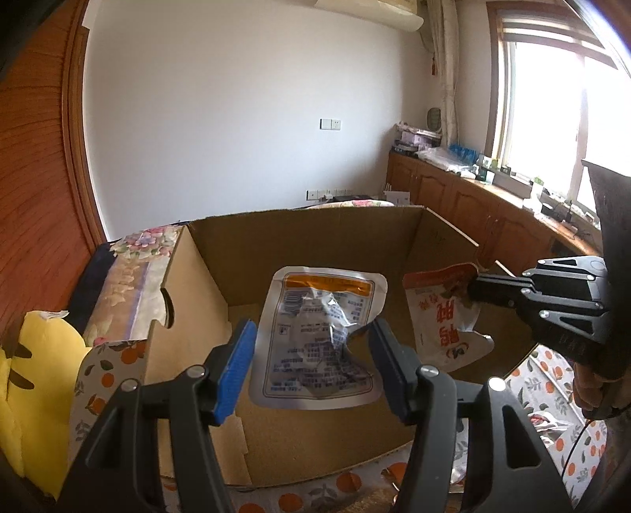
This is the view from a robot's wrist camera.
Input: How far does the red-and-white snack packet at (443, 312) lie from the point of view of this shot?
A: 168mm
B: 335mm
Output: A
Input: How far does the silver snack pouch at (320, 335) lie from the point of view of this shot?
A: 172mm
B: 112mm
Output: B
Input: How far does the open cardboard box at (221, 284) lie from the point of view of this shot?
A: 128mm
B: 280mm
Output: B
